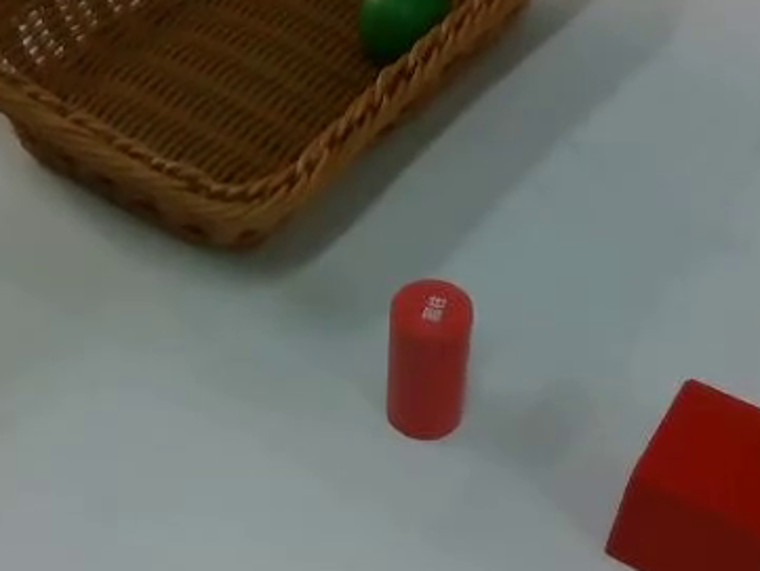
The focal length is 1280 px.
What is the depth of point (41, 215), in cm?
57.0
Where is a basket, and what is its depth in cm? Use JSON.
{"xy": [127, 173], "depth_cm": 49.6}
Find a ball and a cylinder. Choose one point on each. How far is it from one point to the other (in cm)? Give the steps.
Ball: at (405, 11), depth ≈ 57.9 cm
Cylinder: at (432, 357), depth ≈ 44.4 cm
Difference across the image ≈ 15.5 cm
Depth difference = 57.9 - 44.4 = 13.5 cm
Distance = √(difference across the image² + depth difference²) = √(15.5² + 13.5²) = 20.6 cm
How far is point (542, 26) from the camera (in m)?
0.651
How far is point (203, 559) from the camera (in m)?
0.450
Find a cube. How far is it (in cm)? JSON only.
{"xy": [714, 496], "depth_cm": 40.1}
